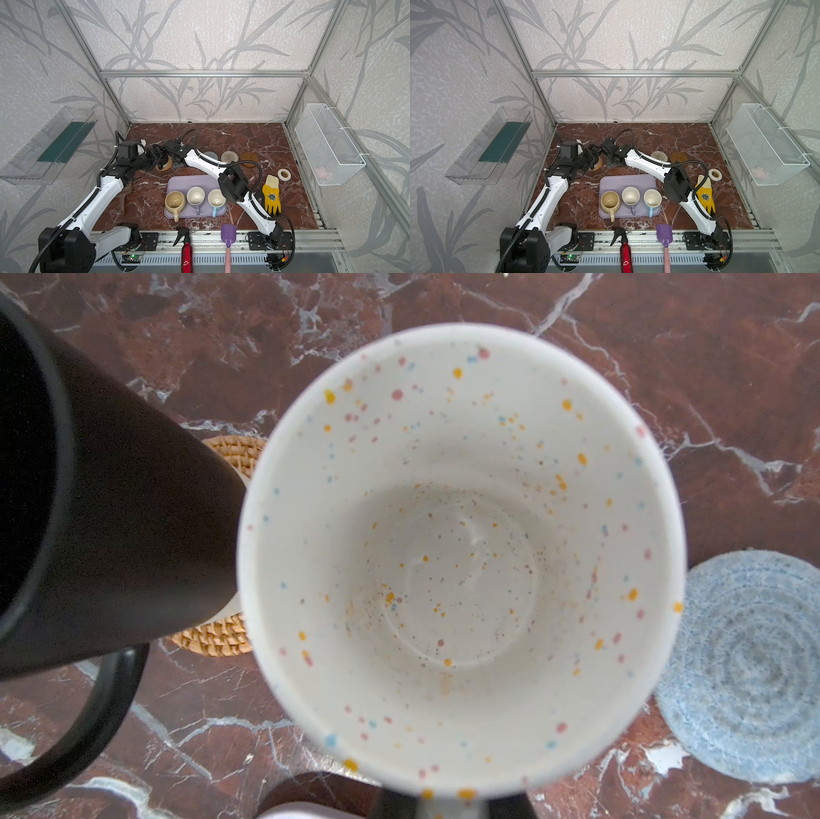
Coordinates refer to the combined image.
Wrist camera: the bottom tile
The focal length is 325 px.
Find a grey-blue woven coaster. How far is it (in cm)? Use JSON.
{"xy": [766, 665], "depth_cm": 15.9}
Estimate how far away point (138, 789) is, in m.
0.165
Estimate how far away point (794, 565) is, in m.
0.161
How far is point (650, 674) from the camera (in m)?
0.062
